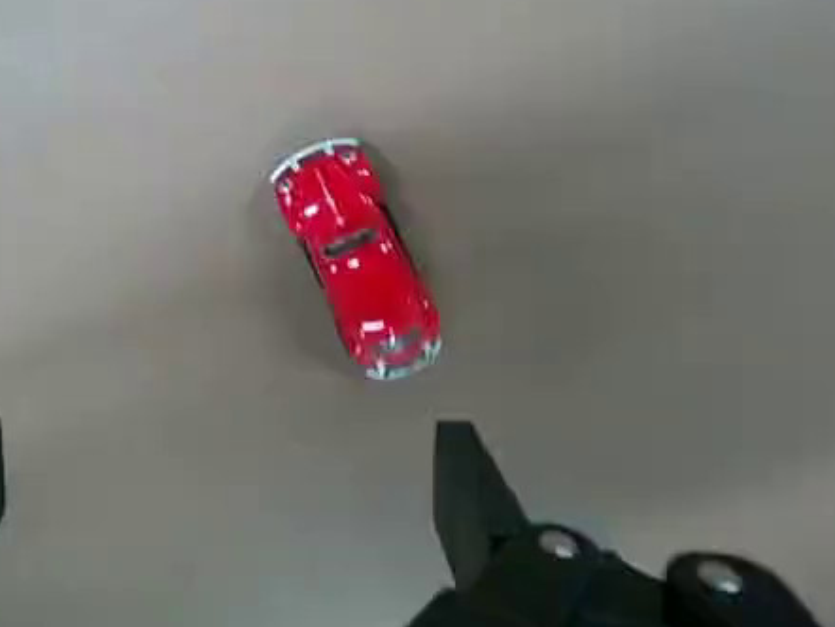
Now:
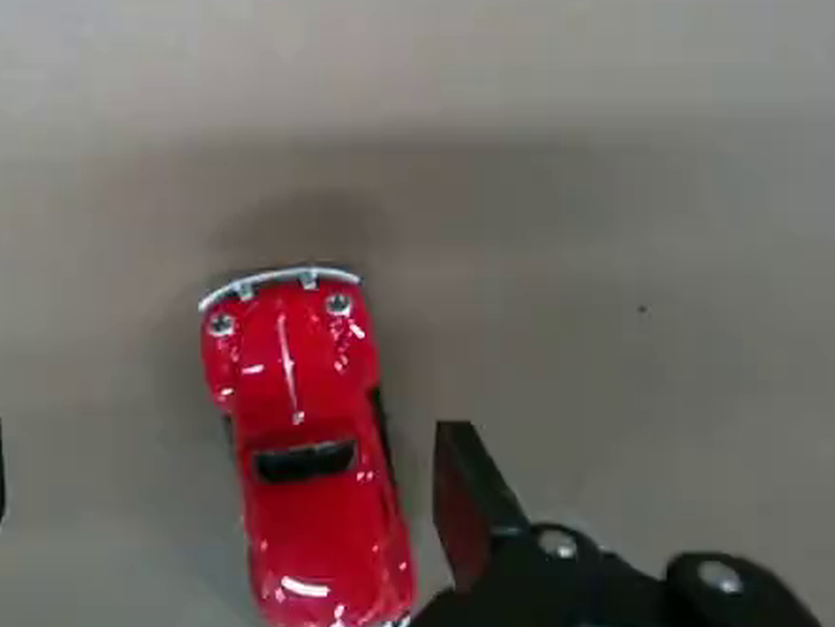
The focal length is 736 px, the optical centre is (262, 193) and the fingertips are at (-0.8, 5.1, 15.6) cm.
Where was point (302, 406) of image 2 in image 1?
[342, 216]
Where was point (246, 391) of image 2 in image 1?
[309, 220]
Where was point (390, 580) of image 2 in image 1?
[420, 312]
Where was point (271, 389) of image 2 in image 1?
[323, 214]
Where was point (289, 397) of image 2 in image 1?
[334, 214]
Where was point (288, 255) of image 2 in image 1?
[313, 136]
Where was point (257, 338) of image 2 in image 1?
[308, 188]
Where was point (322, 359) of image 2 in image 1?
[346, 188]
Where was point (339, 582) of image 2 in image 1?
[389, 316]
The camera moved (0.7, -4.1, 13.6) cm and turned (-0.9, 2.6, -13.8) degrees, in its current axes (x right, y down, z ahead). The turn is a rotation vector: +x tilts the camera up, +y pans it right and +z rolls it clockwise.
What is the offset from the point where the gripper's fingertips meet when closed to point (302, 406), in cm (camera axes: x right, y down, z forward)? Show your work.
Match in image 1: (342, 216)
Lens distortion: small
With the camera's turn undone = (342, 216) rotated by (0.9, -2.6, 13.8) degrees = (302, 219)
Parallax in y = 219 - 406 = -187 px
Pixels from centre = 219 - 193 = 26 px
Depth = (focal length * move down - pixels from centre * move ahead) / parallax = (736 * (-4.1) - 26 * 13.6) / (-187) = (-3017.6 - 353.6) / (-187) = -3371.2 / (-187) = 18.0 cm
Right of the camera = (x - centre x) * depth / focal length = (302 - 262) * 18.0 / 736 = 1.0 cm
Down from the camera = (y - centre y) * depth / focal length = (406 - 193) * 18.0 / 736 = 5.2 cm
Offset = (right, down, depth) - fingertips = (1.0, 5.2, 18.0) - (-0.8, 5.1, 15.6) = (1.8, 0.1, 2.4) cm
Between the fingers? no
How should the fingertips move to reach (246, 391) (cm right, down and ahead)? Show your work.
Match in image 1: (309, 220)
Lens distortion: small
With the camera's turn undone = (309, 220) rotated by (0.9, -2.6, 13.8) degrees = (269, 215)
Parallax in y = 215 - 391 = -176 px
Pixels from centre = 215 - 193 = 22 px
Depth = (focal length * move down - pixels from centre * move ahead) / parallax = (736 * (-4.1) - 22 * 13.6) / (-176) = (-3017.6 - 299.2) / (-176) = -3316.8 / (-176) = 18.8 cm
Right of the camera = (x - centre x) * depth / focal length = (246 - 262) * 18.8 / 736 = -0.4 cm
Down from the camera = (y - centre y) * depth / focal length = (391 - 193) * 18.8 / 736 = 5.1 cm
Offset = (right, down, depth) - fingertips = (-0.4, 5.1, 18.8) - (-0.8, 5.1, 15.6) = (0.4, 0.0, 3.2) cm
Between the fingers? no
